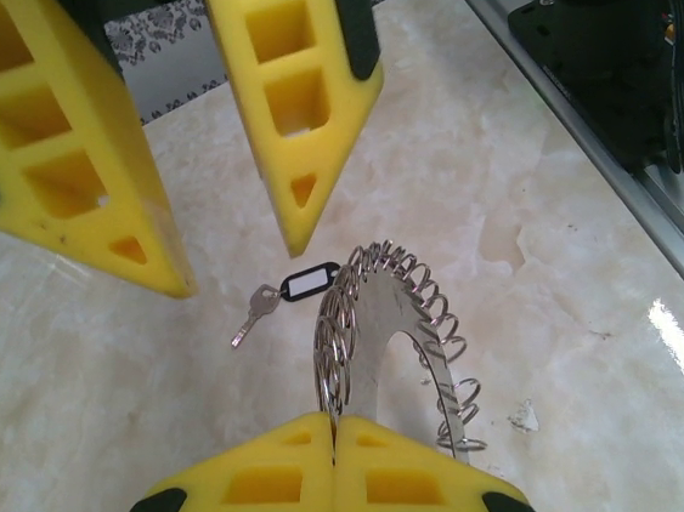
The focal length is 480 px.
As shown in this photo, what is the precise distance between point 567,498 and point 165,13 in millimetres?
619

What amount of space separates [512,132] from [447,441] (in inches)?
8.82

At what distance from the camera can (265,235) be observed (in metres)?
0.392

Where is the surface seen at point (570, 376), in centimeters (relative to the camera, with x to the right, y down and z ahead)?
(11.8, 6.2, 24.6)

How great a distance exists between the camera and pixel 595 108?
324 mm

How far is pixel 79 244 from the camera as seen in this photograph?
0.081 meters

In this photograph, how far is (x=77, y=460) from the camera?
1.113 ft

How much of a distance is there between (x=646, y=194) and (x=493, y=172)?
0.094 m

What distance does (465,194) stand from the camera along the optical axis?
33.7 centimetres

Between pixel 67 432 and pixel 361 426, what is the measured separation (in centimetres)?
36.5

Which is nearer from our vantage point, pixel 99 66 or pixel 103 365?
pixel 99 66

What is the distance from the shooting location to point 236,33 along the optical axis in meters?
0.077

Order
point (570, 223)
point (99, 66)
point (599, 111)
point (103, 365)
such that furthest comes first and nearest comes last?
point (103, 365)
point (599, 111)
point (570, 223)
point (99, 66)

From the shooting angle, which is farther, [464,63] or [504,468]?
[464,63]

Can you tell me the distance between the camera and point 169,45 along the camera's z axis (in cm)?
59.6

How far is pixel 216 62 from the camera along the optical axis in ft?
2.043

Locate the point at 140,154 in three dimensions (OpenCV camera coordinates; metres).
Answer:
(-0.043, -0.022, 0.101)

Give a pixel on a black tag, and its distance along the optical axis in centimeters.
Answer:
[311, 282], 34.5 centimeters

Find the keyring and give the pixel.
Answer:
(378, 324)
